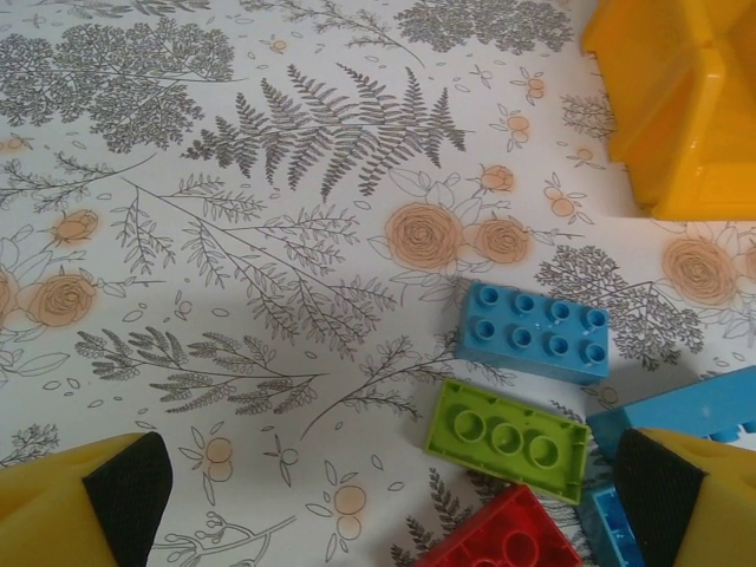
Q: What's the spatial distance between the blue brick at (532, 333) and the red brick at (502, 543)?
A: 8.2 cm
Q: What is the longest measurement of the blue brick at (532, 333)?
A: 6.4 cm
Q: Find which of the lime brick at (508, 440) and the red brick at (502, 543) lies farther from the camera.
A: the lime brick
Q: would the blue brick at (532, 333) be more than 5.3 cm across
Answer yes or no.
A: no
